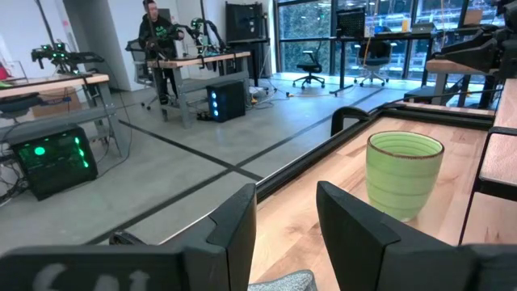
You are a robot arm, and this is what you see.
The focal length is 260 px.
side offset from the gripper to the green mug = Right: 15.7 cm
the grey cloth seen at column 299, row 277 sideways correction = Right: 2.7 cm
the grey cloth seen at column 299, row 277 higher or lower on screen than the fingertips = Lower
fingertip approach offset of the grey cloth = 10.1 cm
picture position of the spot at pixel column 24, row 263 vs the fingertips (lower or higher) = Lower
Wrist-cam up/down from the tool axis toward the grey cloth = Down
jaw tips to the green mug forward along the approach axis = 18.3 cm
